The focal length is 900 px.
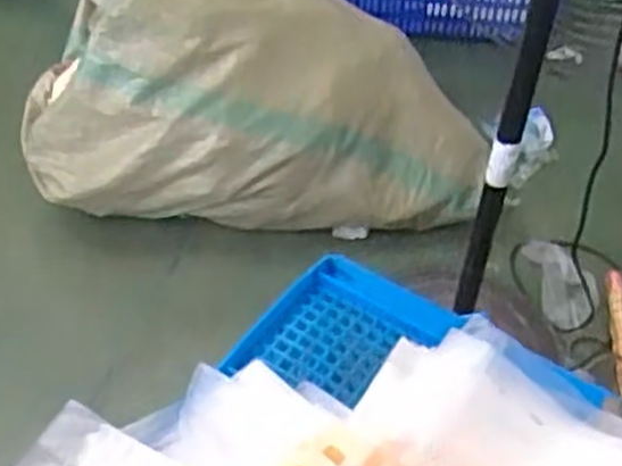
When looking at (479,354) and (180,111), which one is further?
(180,111)

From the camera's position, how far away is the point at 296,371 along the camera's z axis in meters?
0.792

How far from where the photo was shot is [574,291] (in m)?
1.846

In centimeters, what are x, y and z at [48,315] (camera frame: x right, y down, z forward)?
(-53.4, 16.7, 179.7)

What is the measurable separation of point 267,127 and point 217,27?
20.6 cm

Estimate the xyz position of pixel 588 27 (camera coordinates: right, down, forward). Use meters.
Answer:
(0.709, -0.531, 2.397)

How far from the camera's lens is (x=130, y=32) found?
1628mm

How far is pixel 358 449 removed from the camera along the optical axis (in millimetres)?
670

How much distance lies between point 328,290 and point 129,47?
0.933 m

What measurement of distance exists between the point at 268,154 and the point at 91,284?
0.464 meters

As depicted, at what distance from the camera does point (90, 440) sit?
68.6 centimetres

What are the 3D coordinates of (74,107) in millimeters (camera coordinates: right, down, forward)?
(-458, -243, 1710)

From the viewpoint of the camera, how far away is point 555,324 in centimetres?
172.4

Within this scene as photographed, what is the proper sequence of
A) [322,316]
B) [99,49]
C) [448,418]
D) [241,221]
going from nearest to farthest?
[448,418], [322,316], [99,49], [241,221]

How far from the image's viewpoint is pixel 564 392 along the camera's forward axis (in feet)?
2.473

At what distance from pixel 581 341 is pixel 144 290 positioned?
83.8 cm

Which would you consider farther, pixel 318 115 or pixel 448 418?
pixel 318 115

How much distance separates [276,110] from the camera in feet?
5.499

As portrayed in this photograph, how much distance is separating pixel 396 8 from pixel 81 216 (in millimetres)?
1019

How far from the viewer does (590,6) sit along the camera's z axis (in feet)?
7.822

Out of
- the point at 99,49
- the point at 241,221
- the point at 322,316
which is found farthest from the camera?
the point at 241,221

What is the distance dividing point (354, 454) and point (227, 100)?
1.097 meters
